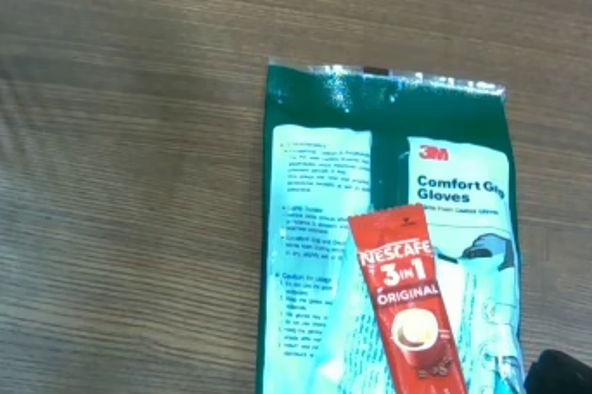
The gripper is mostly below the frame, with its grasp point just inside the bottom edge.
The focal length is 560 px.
Q1. In which direction and by how much should the end effector translate sideways to align with the red-orange plastic packet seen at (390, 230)? In m, please.
A1. right 0.064 metres

Q2. Along the approach axis, how far is the red-orange plastic packet ahead of the jaws? In m, please.
A2. about 0.135 metres

